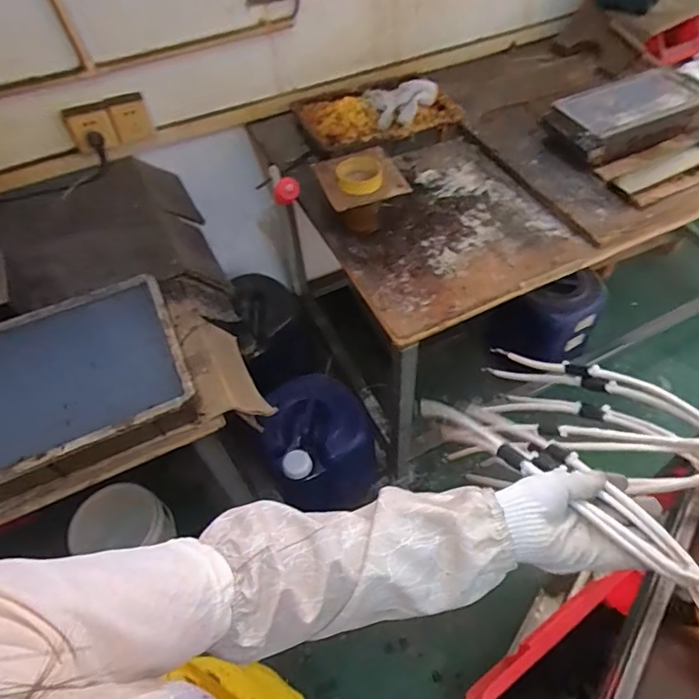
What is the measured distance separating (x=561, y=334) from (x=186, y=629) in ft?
4.677

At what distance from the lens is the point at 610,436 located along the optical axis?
0.522 metres

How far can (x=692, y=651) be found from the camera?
0.444m

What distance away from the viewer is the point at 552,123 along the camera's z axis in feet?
3.742

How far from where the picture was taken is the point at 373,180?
959mm

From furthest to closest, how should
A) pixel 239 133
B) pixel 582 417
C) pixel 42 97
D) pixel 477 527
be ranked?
pixel 239 133, pixel 42 97, pixel 582 417, pixel 477 527

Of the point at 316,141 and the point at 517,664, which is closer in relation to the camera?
the point at 517,664

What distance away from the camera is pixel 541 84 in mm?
1396

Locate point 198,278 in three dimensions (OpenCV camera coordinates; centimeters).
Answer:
(-30.5, -14.3, 104.1)

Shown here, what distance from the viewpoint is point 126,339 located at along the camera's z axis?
0.842m

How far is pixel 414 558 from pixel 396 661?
102.5cm

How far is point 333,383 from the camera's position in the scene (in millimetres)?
1369

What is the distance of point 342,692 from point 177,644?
3.653 feet

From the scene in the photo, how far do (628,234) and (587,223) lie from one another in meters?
0.083

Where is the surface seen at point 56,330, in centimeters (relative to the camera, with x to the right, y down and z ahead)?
(-48.7, -3.0, 86.6)

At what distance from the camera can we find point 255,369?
1.835 m

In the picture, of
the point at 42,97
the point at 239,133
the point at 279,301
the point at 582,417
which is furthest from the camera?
the point at 279,301

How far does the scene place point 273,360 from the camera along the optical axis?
1830 millimetres

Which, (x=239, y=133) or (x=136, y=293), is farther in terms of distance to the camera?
(x=239, y=133)

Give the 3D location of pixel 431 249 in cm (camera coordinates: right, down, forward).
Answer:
(17.0, -20.4, 102.9)

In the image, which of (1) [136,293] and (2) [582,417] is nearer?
(2) [582,417]

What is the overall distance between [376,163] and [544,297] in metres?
0.740

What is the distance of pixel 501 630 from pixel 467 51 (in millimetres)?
1576
